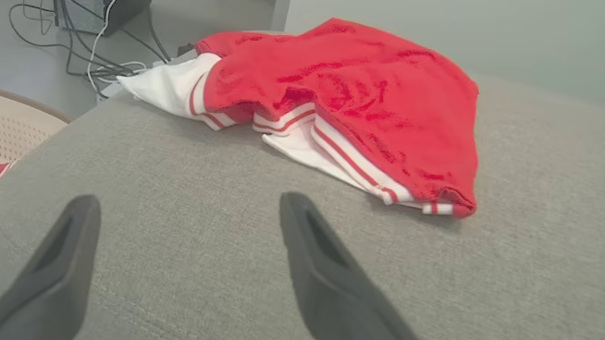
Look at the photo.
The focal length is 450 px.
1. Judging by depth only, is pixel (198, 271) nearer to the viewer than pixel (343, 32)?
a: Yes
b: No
a
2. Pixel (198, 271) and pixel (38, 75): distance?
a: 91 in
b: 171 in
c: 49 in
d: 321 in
c
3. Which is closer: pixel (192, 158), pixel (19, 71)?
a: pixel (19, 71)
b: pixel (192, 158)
b
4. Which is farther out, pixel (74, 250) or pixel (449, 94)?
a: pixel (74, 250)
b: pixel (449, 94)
b
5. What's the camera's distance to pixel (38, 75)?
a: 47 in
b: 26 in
a
